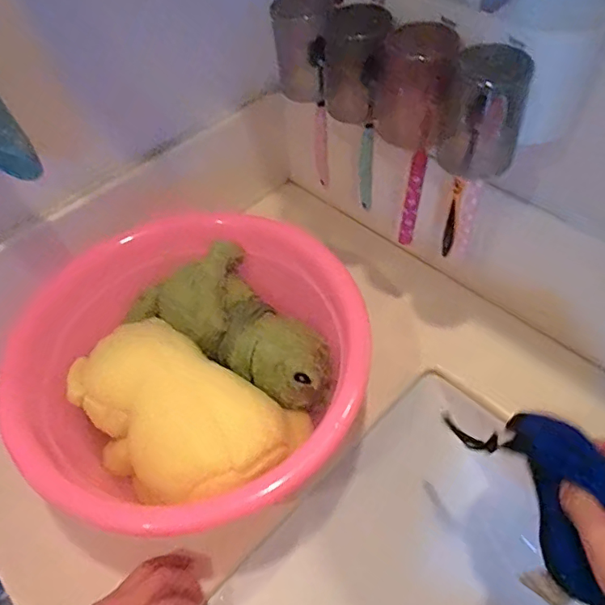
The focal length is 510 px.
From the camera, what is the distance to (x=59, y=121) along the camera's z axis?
544 mm

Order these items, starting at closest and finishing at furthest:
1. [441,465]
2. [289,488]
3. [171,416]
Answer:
[289,488] < [171,416] < [441,465]

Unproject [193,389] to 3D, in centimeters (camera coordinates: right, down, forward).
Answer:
(-9.9, 7.9, 45.9)

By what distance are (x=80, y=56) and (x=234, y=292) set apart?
298 millimetres

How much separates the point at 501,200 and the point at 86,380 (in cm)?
47.7

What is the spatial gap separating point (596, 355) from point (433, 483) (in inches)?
9.26

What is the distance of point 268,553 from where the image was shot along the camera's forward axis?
503 mm

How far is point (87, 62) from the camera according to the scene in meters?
0.544

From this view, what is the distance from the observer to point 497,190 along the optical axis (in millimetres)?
564

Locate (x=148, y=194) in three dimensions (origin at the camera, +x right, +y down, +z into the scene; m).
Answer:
(-0.198, -0.139, 0.653)

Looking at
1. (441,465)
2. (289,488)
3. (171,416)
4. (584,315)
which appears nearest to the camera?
(289,488)

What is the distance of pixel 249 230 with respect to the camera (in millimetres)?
542

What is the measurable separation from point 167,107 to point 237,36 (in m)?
0.120

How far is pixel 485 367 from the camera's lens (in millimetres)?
609

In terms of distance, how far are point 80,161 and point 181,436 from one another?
34.0 centimetres

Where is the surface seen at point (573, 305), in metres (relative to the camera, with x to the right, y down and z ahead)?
(0.295, 0.003, 0.553)

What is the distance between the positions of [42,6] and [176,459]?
44.5cm

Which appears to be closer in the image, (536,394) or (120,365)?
(120,365)

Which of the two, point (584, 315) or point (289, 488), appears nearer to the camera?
point (289, 488)

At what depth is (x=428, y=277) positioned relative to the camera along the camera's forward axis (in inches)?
25.96

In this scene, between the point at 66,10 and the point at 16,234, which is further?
the point at 16,234

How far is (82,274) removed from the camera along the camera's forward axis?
532 mm

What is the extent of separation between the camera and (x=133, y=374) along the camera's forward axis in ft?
1.556
